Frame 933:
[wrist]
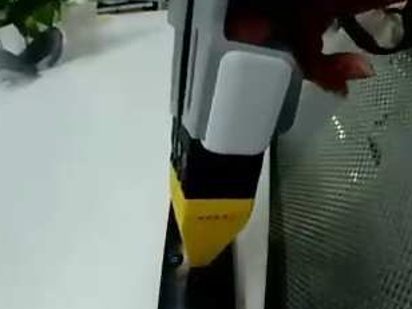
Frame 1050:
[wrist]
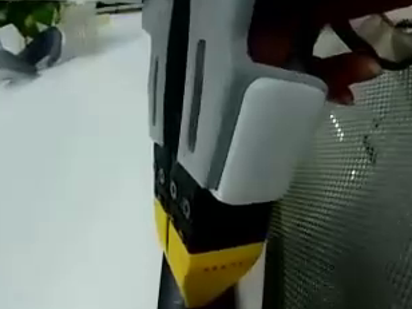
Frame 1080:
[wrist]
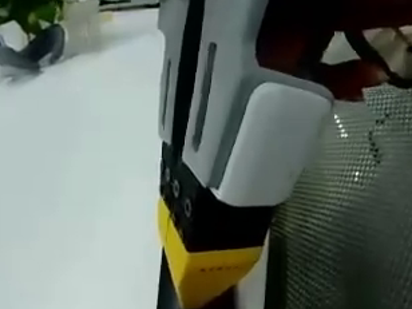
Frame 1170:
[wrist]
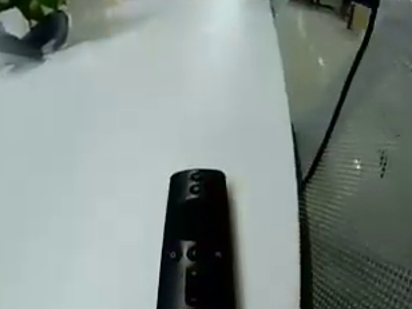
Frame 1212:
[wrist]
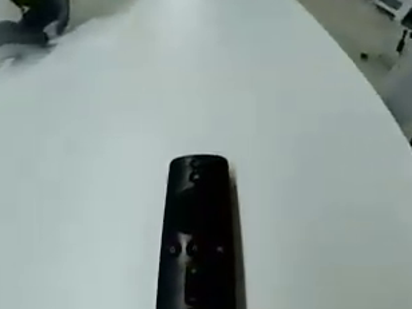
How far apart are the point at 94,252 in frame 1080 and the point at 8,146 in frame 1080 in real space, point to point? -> 0.202m
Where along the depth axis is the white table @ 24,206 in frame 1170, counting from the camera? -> 0.179m
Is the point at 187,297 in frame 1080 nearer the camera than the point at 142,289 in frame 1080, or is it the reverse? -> The point at 187,297 in frame 1080
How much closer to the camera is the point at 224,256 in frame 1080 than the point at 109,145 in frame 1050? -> 0.177m
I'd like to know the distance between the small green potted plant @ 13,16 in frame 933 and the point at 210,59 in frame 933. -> 0.663m
